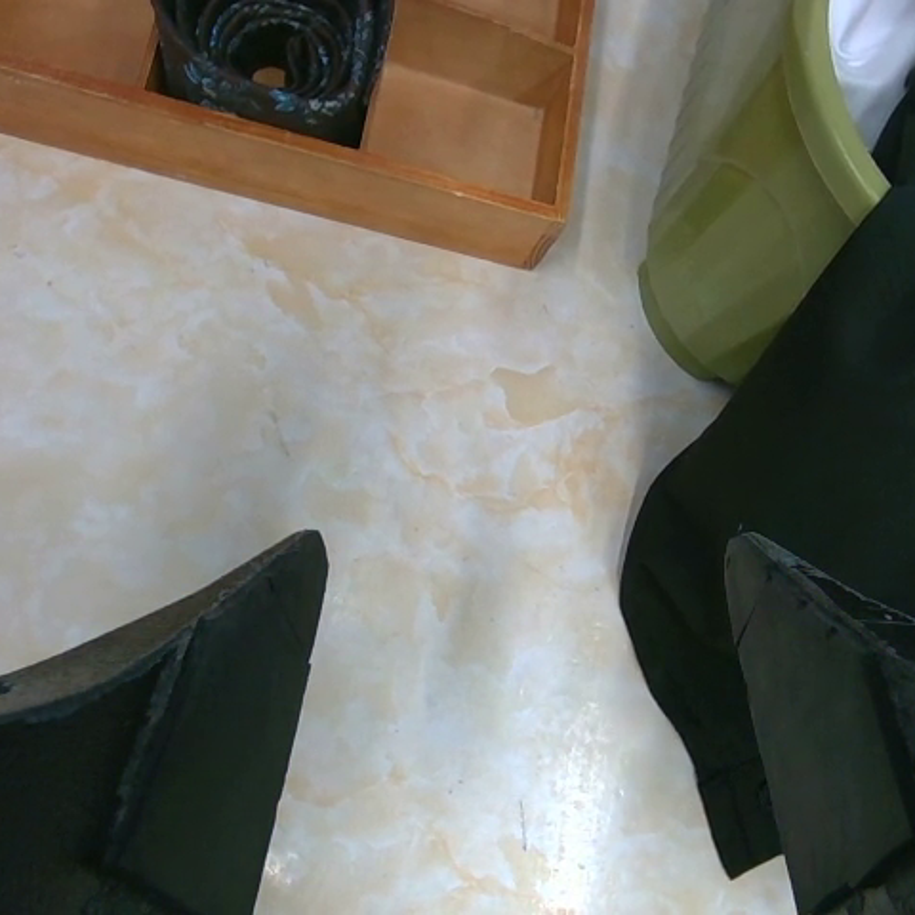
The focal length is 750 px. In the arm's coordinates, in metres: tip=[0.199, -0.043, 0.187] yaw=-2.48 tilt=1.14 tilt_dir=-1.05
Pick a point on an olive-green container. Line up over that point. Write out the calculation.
Olive-green container: at (748, 227)
Where the gripper would land: (409, 602)
Offset right in the picture ≈ 0.104 m
Offset up in the picture ≈ 0.131 m
Picture right, in the arm's axes = (cos(yaw), sin(yaw)) = (cos(-2.48), sin(-2.48)) = (-0.789, -0.614)
Picture up, in the arm's axes = (-sin(yaw), cos(yaw)) = (0.614, -0.789)
Move = offset right × picture right + offset up × picture up = 0.104 × (-0.789, -0.614) + 0.131 × (0.614, -0.789) = (-0.002, -0.167) m
New position = tip + move = (0.199, -0.043) + (-0.002, -0.167) = (0.197, -0.210) m
Length of the move = √((-0.002)² + (-0.167)²) = 0.167 m
Lined up before moving (within 0.02 m)? 0.167 ≥ 0.02, so no
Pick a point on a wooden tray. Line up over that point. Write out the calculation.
Wooden tray: at (464, 162)
Where the gripper would land: (409, 602)
Offset right in the picture ≈ 0.017 m
Offset up in the picture ≈ 0.209 m
Picture right, in the arm's axes = (cos(yaw), sin(yaw)) = (cos(-2.48), sin(-2.48)) = (-0.789, -0.614)
Picture up, in the arm's axes = (-sin(yaw), cos(yaw)) = (0.614, -0.789)
Move = offset right × picture right + offset up × picture up = 0.017 × (-0.789, -0.614) + 0.209 × (0.614, -0.789) = (0.115, -0.175) m
New position = tip + move = (0.199, -0.043) + (0.115, -0.175) = (0.314, -0.218) m
Length of the move = √(0.115² + (-0.175)²) = 0.209 m
Lined up before moving (within 0.02 m)? 0.209 ≥ 0.02, so no
